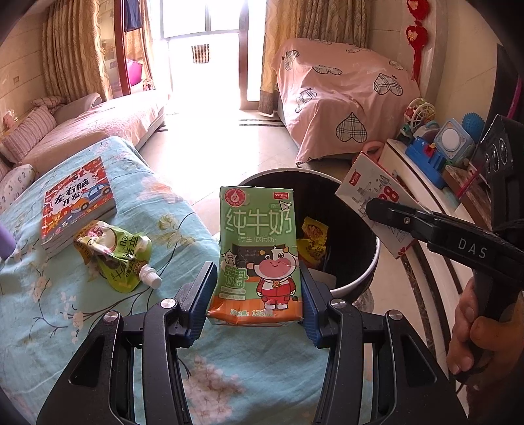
1. Find the real distance, not the image one, between the crumpled green pouch at pixel (118, 258) and the book at pixel (79, 199). Measure in cm.
I'd say 17.2 cm.
2. depth from camera for the book at pixel (79, 199)
Measure in cm.
Around 24.7 cm.
3. Do you know how wide the green milk carton at pixel (259, 258) is? Measure in cm.
Around 4.2 cm across.
4. Farther one, the trash bin at pixel (367, 278) or the green milk carton at pixel (259, 258)?
That would be the trash bin.
